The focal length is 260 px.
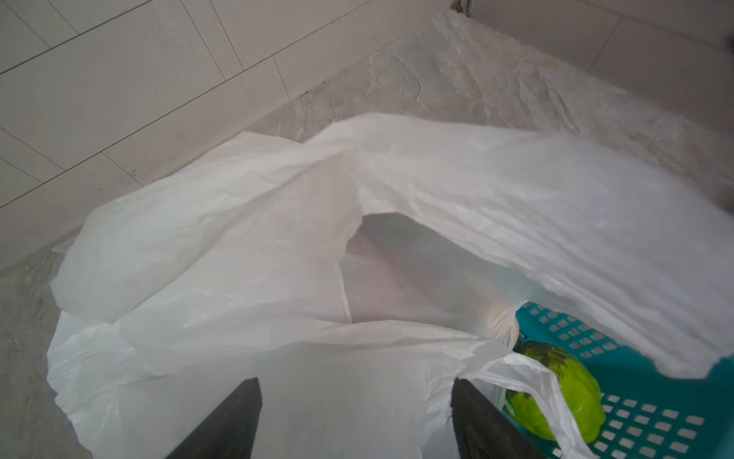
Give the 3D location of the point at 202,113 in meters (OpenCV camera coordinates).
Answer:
(-0.284, -0.223, 0.473)

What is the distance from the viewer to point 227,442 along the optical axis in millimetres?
68

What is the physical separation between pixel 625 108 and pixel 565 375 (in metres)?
0.41

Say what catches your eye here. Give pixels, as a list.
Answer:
- plastic bag [278,246]

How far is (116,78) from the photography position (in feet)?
1.25

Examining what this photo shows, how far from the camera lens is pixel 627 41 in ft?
1.42

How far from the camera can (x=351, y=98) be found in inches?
18.87

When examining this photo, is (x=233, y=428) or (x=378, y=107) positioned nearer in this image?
(x=233, y=428)

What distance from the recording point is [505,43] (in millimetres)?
482

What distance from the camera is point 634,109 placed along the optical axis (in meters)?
0.38

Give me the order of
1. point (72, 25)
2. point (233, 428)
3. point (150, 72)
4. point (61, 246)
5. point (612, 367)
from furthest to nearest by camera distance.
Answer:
point (61, 246), point (150, 72), point (72, 25), point (612, 367), point (233, 428)

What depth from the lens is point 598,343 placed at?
0.23 m

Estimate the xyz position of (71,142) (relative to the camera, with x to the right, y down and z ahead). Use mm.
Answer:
(-447, -148, 403)

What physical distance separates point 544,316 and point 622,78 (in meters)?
0.42

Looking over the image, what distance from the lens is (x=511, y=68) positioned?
451 millimetres

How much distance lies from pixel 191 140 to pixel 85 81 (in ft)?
0.49

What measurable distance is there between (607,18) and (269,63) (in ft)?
1.95

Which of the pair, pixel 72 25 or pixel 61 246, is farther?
pixel 61 246
